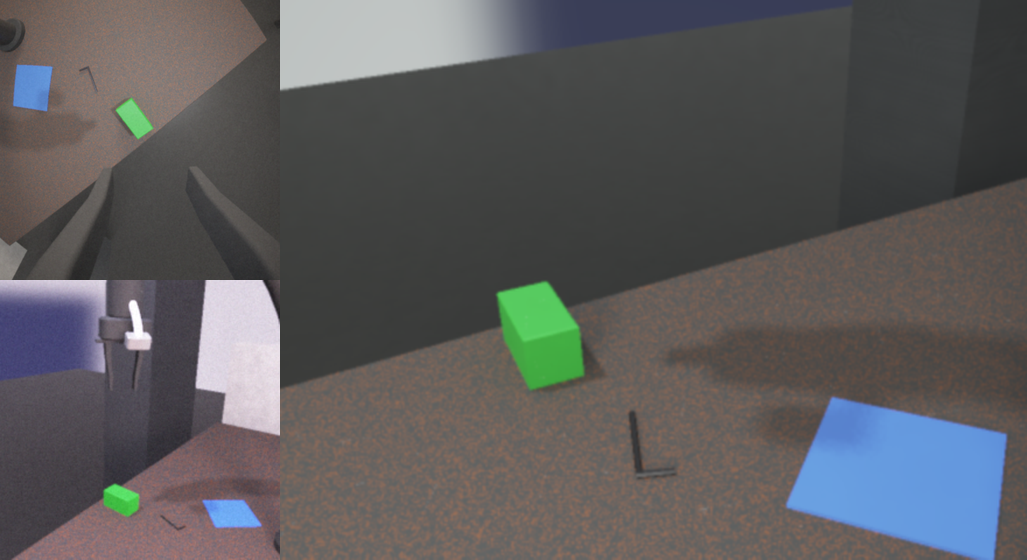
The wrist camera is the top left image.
The camera sees the block near x=134, y=118 at a depth of 34.1 centimetres.
The camera sees the tile near x=32, y=86 at a depth of 34.5 centimetres.
The camera sees point x=54, y=181 at a depth of 42.6 centimetres.
The camera sees the hex key near x=91, y=76 at a depth of 34.7 centimetres.
The camera sees point x=67, y=157 at a depth of 40.6 centimetres.
The camera sees point x=34, y=136 at a depth of 38.5 centimetres.
Looking at point x=272, y=128 and point x=24, y=42, the camera sits closer to point x=24, y=42.
Relative to the camera, point x=48, y=104 sits at a depth of 36.4 centimetres.
